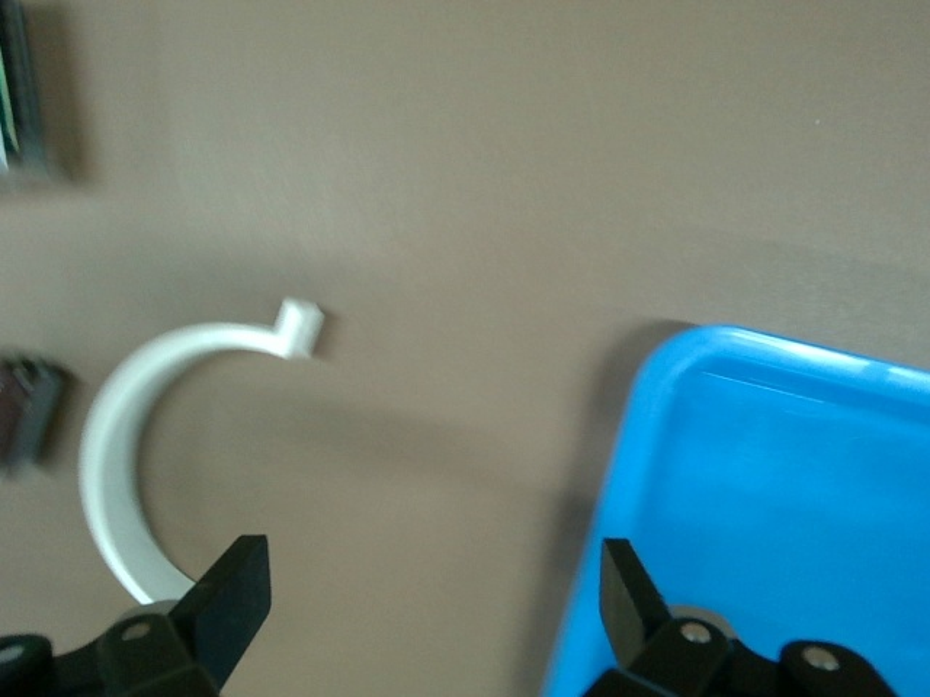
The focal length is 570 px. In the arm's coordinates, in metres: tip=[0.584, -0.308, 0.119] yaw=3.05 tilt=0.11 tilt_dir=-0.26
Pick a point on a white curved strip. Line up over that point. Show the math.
White curved strip: at (127, 545)
Spot straight below the gripper: (476, 459)
Error right in the image ≈ -0.187 m
Error up in the image ≈ -0.045 m
Image right, in the arm's axes = (cos(yaw), sin(yaw)) = (cos(3.05), sin(3.05)) = (-0.996, 0.091)
Image up, in the arm's axes = (-sin(yaw), cos(yaw)) = (-0.091, -0.996)
Move = error right × image right + error up × image up = -0.187 × (-0.996, 0.091) + (-0.045) × (-0.091, -0.996) = (0.190, 0.028) m
Target = tip + move = (0.584, -0.308) + (0.190, 0.028) = (0.774, -0.280) m
Length of the move = √(0.190² + 0.028²) = 0.192 m
Lined up already (within 0.02 m)? 0.192 ≥ 0.02, so no
